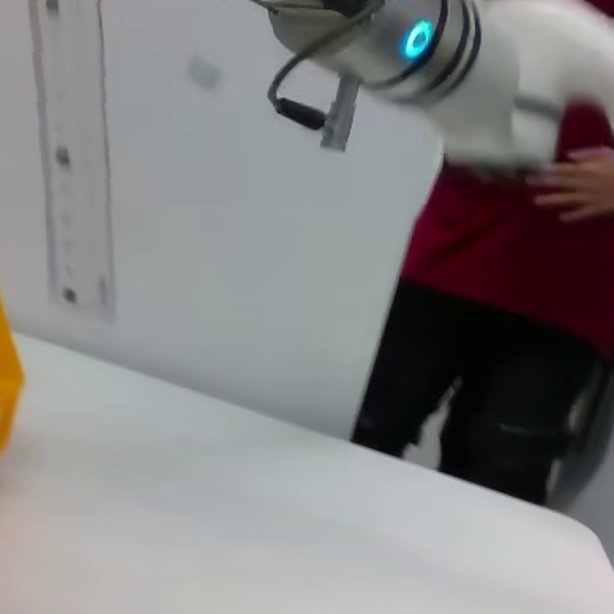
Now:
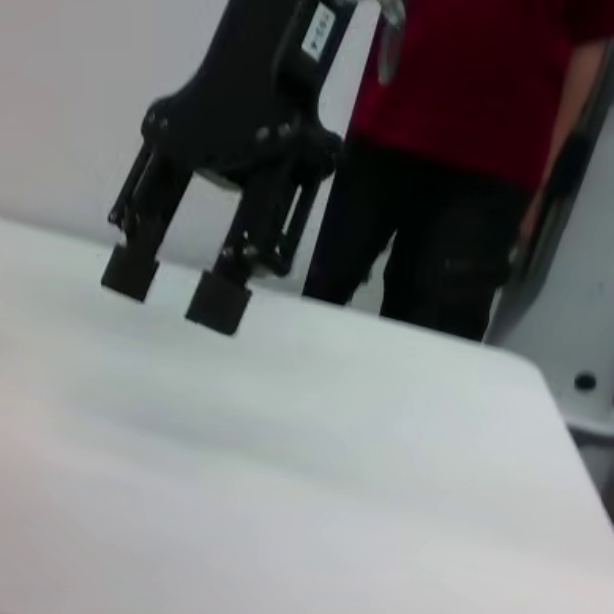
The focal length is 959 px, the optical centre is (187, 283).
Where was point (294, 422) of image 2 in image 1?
[342, 565]
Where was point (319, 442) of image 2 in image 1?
[368, 588]
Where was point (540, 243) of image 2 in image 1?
[599, 415]
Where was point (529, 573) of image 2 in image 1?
out of view
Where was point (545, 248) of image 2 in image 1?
[604, 420]
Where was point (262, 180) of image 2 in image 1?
moved
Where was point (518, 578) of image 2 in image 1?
out of view
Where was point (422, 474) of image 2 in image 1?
out of view
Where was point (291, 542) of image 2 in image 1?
out of view
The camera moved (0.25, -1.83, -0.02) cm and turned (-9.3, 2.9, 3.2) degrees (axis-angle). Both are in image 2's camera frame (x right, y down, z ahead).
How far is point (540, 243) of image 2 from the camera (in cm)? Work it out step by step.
Match in image 1: (599, 415)
Lens distortion: small
Without the rotation = (599, 415) rotated by (9.3, -2.9, -3.2) degrees = (542, 236)
Parallax in y = 236 - 243 = -7 px, too small to triangulate
Depth by eye ~ 205.1 cm
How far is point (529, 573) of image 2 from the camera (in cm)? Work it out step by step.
Match in image 1: out of view, so can't triangulate
Depth by eye ~ 48.2 cm
